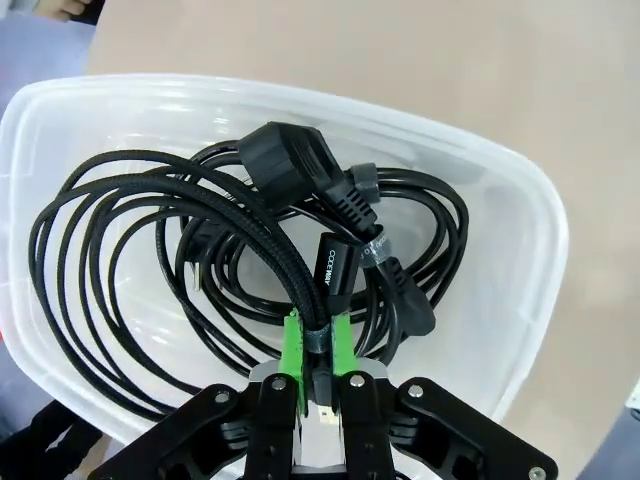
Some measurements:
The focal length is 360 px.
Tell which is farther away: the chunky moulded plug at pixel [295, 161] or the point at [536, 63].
the point at [536, 63]
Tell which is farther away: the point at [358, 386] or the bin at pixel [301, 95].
the bin at pixel [301, 95]
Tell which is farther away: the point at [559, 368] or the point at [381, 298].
the point at [559, 368]
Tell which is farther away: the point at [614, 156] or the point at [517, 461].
the point at [614, 156]
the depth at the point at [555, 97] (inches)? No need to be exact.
8 inches
